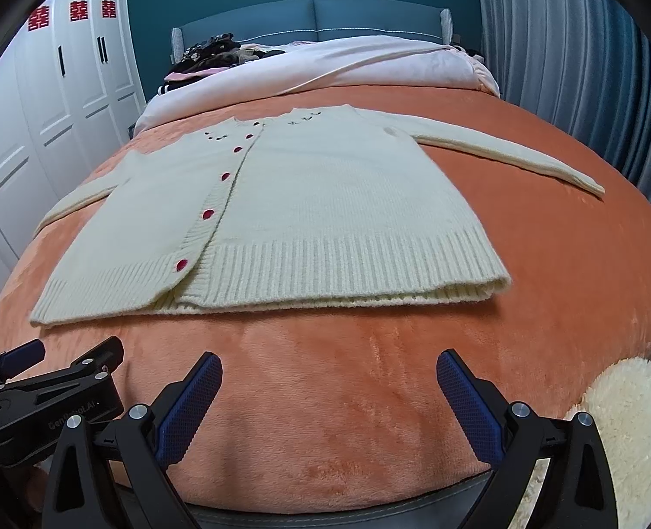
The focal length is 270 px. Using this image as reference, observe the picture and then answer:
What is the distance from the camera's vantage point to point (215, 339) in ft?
0.554

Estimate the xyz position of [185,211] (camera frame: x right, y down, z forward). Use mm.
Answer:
(-157, -61, 270)

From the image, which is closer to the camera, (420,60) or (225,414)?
(225,414)

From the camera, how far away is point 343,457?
0.113 meters

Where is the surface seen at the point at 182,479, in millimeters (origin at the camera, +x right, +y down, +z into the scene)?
(-84, 121, 101)

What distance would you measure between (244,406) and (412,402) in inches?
3.82

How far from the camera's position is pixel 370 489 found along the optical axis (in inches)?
3.88

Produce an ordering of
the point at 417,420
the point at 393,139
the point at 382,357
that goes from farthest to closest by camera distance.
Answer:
1. the point at 393,139
2. the point at 382,357
3. the point at 417,420

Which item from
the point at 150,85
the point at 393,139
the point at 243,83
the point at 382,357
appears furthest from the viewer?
the point at 150,85

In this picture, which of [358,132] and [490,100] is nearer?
[358,132]

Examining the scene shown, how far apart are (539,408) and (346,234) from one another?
0.194m

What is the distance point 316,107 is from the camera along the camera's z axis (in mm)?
596

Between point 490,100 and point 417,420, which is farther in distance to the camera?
point 490,100

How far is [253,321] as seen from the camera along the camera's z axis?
0.584ft

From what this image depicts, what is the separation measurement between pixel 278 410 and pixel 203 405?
5.8 centimetres

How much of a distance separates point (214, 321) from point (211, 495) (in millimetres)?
119

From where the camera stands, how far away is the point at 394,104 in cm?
59.3

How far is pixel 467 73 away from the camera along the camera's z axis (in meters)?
0.940

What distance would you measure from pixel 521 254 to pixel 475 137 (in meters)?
0.271

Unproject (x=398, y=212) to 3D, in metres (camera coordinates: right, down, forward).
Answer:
(0.064, -0.047, 0.231)

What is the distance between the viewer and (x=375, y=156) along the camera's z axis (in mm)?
316

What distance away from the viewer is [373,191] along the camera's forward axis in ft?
0.847

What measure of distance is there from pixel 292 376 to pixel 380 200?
0.174 meters
